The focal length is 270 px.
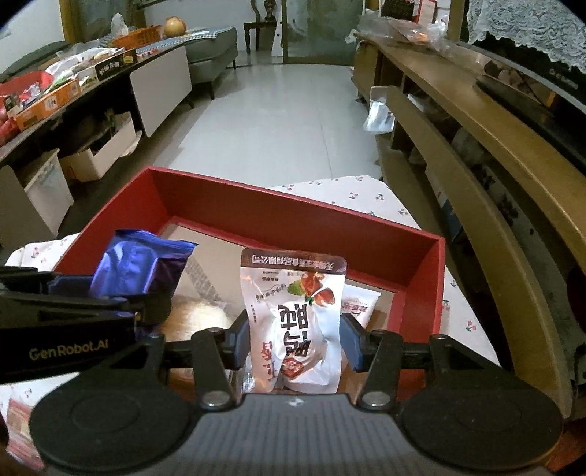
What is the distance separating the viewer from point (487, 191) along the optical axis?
293 mm

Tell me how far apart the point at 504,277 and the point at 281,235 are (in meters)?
0.229

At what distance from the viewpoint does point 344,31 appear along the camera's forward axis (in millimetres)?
1735

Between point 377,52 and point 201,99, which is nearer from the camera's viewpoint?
point 377,52

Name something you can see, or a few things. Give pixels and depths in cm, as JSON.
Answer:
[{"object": "white date packet", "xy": [297, 322], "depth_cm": 14.0}]

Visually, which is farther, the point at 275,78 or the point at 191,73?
the point at 275,78

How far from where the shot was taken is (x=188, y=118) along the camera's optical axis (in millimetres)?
1169

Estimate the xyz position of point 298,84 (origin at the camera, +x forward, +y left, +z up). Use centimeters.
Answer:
(147.1, -2.6, 106.1)

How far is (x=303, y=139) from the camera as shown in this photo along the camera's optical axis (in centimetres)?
97.5

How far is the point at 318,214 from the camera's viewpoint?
0.208 m

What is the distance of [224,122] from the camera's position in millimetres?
1104

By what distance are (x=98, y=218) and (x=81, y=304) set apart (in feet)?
0.525

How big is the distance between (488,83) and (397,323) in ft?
1.795

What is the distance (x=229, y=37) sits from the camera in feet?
4.330

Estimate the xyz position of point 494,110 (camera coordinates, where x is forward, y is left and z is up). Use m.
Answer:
(0.277, -0.292, 0.210)

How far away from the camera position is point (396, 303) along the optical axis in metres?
0.220
